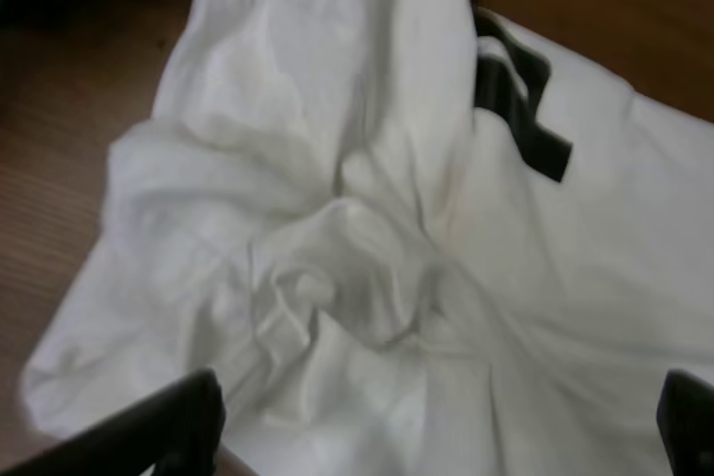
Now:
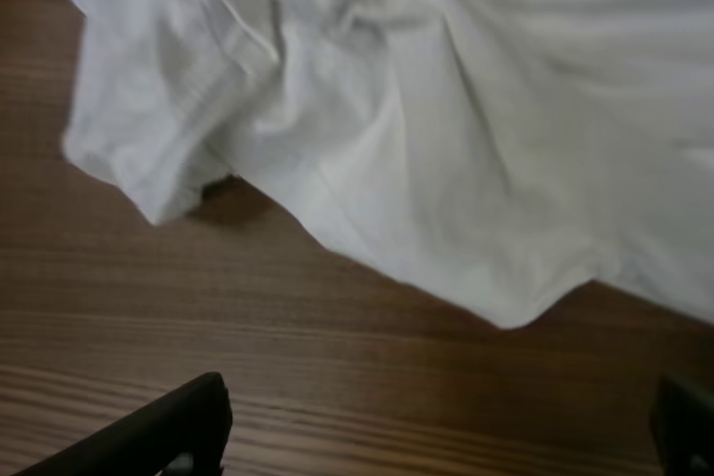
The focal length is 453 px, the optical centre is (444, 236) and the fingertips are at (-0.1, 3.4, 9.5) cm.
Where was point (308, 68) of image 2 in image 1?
[337, 364]
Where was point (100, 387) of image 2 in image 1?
out of view
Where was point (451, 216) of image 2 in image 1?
out of view
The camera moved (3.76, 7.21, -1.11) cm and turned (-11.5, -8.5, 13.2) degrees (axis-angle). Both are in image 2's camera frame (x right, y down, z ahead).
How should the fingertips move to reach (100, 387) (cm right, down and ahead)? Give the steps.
In image 1: out of view, so can't triangulate
Depth by eye ≈ 20.1 cm
Right of the camera ≈ -15.5 cm
Down from the camera ≈ 6.8 cm
Offset = (right, down, depth) - fingertips = (-15.5, 6.8, 20.1) - (-0.1, 3.4, 9.5) = (-15.4, 3.4, 10.6) cm
Between the fingers? no
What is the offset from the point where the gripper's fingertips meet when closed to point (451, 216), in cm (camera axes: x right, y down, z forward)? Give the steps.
In image 1: out of view, so can't triangulate
Depth by eye ≈ 19.2 cm
Right of the camera = (x - centre x) * depth / focal length = (451 - 444) * 19.2 / 453 = 0.3 cm
Down from the camera = (y - centre y) * depth / focal length = (216 - 236) * 19.2 / 453 = -0.8 cm
Offset = (right, down, depth) - fingertips = (0.3, -0.8, 19.2) - (-0.1, 3.4, 9.5) = (0.4, -4.2, 9.7) cm
Between the fingers? no
